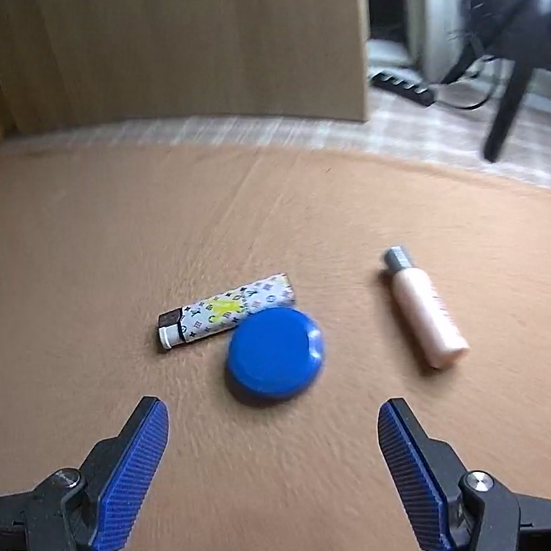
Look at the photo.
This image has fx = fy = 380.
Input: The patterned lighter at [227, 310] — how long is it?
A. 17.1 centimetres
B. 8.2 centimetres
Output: B
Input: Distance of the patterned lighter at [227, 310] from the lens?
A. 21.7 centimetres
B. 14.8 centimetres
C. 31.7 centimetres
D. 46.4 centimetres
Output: A
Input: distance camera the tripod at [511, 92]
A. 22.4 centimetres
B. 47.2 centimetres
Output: A
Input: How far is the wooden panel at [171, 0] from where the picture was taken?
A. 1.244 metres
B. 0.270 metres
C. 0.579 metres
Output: B
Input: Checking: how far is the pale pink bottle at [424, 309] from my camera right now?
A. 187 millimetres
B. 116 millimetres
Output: A
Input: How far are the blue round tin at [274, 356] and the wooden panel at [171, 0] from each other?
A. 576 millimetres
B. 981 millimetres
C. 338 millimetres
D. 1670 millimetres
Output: C
